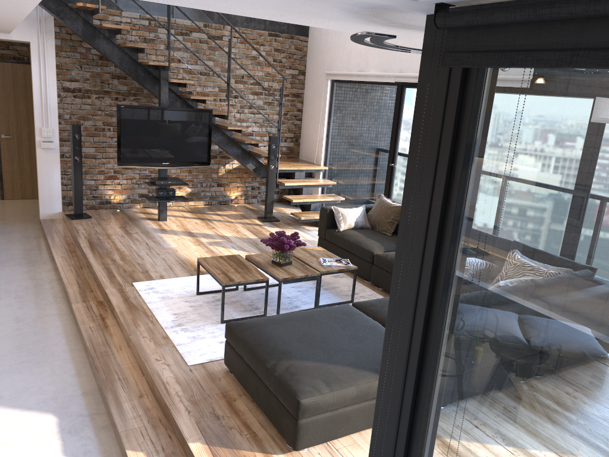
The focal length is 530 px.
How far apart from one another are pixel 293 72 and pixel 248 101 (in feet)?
5.24

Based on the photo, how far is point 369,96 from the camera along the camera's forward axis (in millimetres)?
7226

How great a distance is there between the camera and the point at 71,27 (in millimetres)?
6202

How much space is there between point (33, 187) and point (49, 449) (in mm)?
6601

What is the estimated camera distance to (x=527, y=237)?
3.54 feet

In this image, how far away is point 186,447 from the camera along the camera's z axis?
2.84 meters

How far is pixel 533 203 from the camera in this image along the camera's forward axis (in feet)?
3.48

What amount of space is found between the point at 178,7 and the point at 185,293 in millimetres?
3630

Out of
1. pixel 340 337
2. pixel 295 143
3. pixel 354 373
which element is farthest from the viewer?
pixel 295 143

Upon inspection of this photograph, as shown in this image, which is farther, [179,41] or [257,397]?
[179,41]

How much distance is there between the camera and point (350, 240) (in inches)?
223

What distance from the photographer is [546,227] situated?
1039 mm

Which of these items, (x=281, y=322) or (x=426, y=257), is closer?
(x=426, y=257)

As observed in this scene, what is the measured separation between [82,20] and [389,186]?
14.1ft

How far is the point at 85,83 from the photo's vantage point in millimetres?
6926

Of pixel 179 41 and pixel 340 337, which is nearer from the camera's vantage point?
pixel 340 337

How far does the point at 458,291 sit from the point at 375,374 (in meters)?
1.84

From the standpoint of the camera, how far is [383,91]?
6975 mm

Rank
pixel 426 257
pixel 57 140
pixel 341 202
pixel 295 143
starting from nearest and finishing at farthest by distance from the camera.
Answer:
pixel 426 257 → pixel 57 140 → pixel 341 202 → pixel 295 143

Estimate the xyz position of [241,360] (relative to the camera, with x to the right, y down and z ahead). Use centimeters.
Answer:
(-40, 78, 329)

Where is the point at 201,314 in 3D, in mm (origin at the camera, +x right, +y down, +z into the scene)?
(-854, 644, 4367)

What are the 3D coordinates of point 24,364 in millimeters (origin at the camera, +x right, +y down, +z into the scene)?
(-2021, 921, 3801)

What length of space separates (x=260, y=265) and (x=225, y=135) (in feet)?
11.5
